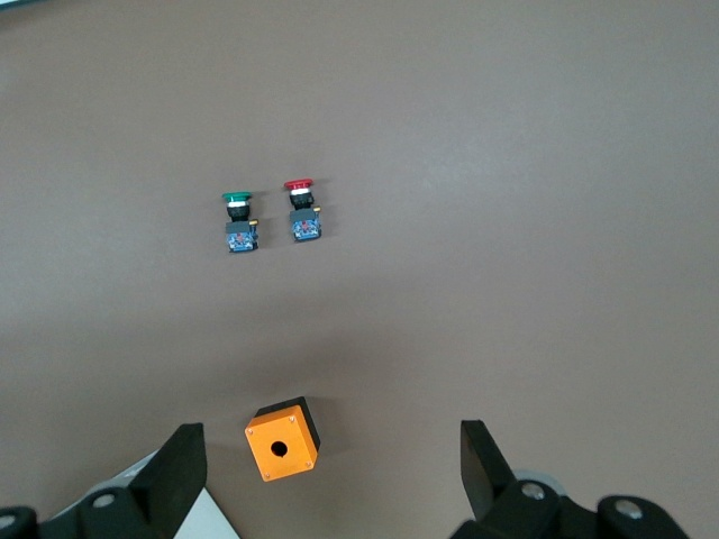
Prompt: Tell me whether the orange box seen at (282, 441) is above or below the gripper axis in the wrist view, and how far.
(A) 21.0 cm down
(B) 21.0 cm up
Response: (A)

Prompt: left or right to line up w/ the orange box seen at (282, 441)?
(A) right
(B) left
Response: (B)

Prompt: How far does the arm still need to advance before the fingertips are even with the orange box seen at (282, 441)?
(A) 38.5 cm
(B) 18.1 cm
Response: (A)

